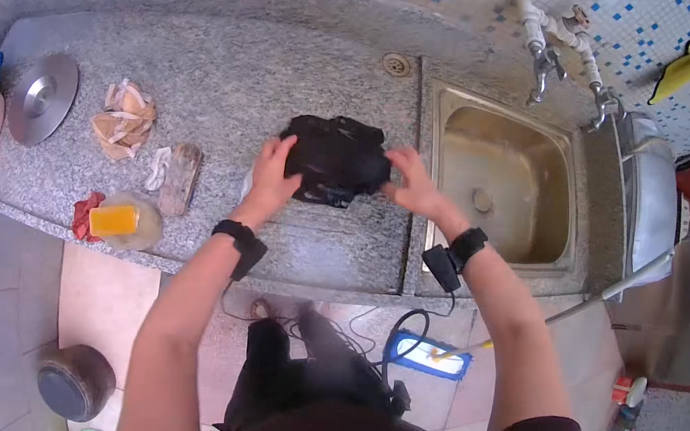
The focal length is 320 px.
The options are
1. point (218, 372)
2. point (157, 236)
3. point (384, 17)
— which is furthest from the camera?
point (218, 372)

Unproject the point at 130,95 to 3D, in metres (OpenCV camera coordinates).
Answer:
(-0.404, -0.218, 0.461)

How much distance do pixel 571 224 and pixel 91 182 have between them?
1315 mm

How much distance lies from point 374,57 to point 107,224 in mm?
664

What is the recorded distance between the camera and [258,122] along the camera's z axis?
59.3 cm

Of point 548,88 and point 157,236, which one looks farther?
point 548,88

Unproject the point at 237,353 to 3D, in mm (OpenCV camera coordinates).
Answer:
(-487, 666, 1321)

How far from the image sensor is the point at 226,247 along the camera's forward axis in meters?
0.367

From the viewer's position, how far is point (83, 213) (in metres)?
0.450

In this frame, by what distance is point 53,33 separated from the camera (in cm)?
42.2

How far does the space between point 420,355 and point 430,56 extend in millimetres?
1416

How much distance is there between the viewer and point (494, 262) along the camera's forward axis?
36.8 centimetres

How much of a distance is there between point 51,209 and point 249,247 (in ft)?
1.672

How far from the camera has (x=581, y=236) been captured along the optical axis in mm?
835

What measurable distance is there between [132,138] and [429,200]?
21.75 inches

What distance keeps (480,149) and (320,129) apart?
1.956 feet

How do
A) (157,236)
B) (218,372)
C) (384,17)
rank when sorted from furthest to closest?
(218,372) > (384,17) > (157,236)

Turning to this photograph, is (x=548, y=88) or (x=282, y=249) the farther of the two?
(x=548, y=88)

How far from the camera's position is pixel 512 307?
0.335m

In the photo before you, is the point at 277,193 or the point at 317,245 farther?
the point at 317,245

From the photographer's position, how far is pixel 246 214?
40.8 centimetres

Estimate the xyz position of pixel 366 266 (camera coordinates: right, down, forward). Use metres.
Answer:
(0.042, 0.102, 0.616)

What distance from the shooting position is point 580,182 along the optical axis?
34.97 inches
